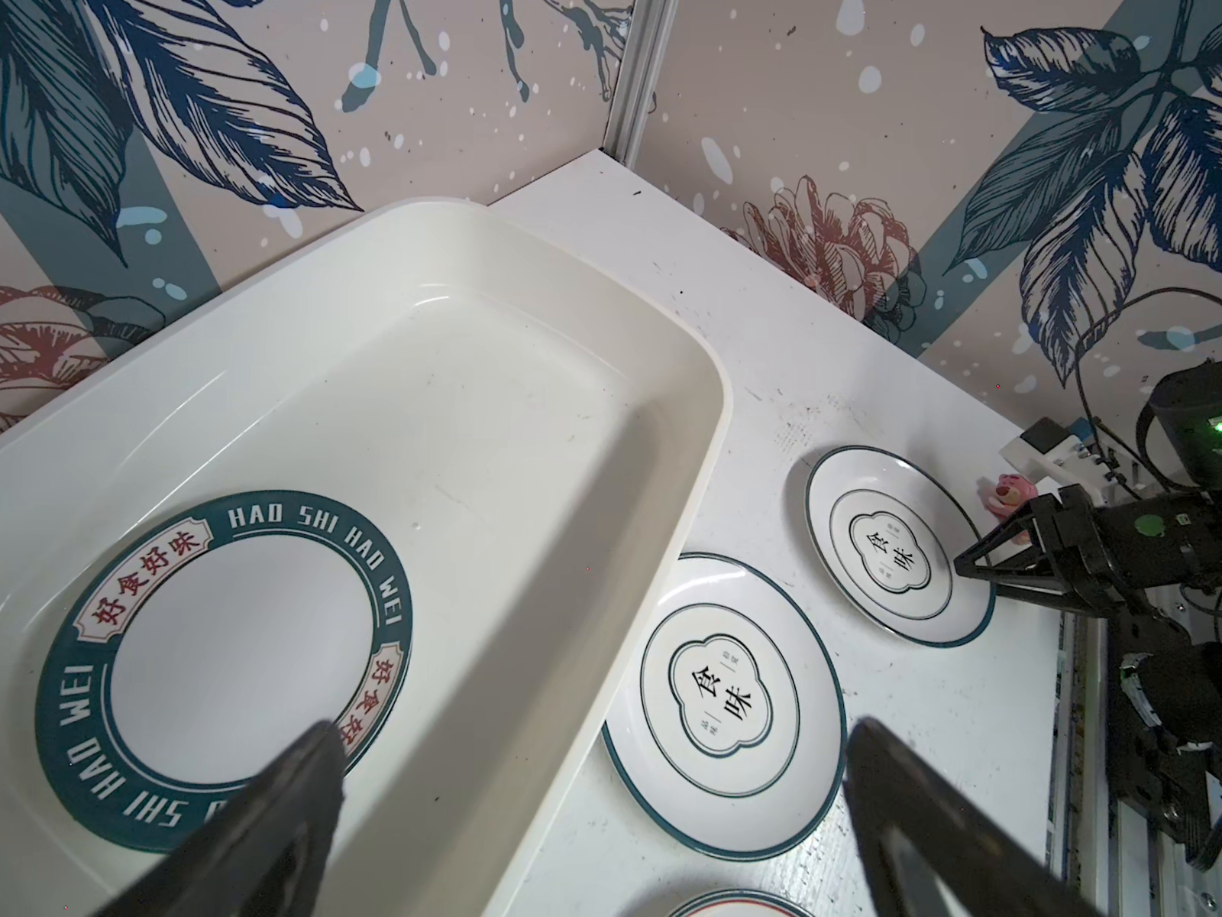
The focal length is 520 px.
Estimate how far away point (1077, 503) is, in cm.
38.1
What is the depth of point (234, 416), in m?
0.37
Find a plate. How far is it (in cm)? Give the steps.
Pixel: (726, 720)
Edges: (682, 842), (791, 599)
Size in the image = √((791 - 682)² + (842 - 599)²) = 266 px
Physical size ≈ 17.4 cm
Distance from the camera = focal length × physical size / size in the image = 520 × 17.4 / 266 = 34.0 cm
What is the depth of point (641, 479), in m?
0.44
